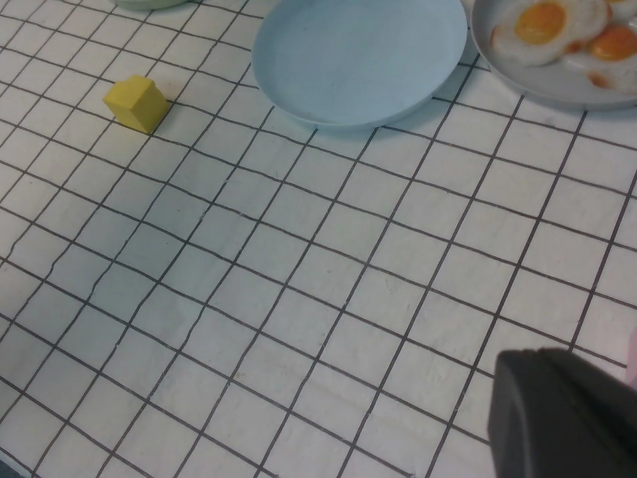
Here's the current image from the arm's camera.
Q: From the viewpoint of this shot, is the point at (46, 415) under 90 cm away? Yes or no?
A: Yes.
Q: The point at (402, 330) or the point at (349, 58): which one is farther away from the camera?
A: point at (349, 58)
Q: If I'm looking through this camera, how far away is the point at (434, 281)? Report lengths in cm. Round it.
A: 43
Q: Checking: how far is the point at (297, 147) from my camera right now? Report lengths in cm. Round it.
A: 52
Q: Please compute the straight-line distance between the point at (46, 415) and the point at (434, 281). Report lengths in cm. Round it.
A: 31
